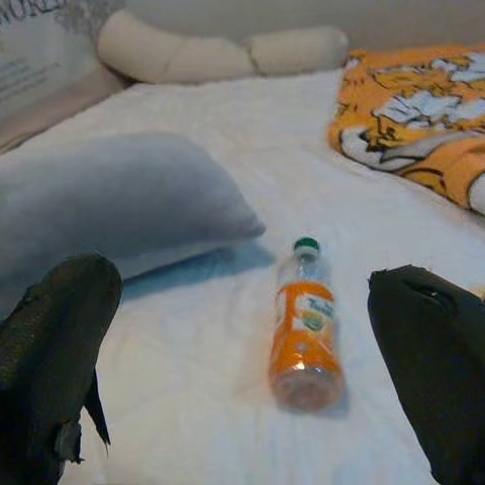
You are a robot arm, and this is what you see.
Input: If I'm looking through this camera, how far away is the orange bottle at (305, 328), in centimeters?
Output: 32.9
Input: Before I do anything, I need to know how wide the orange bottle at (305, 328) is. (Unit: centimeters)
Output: 4.7
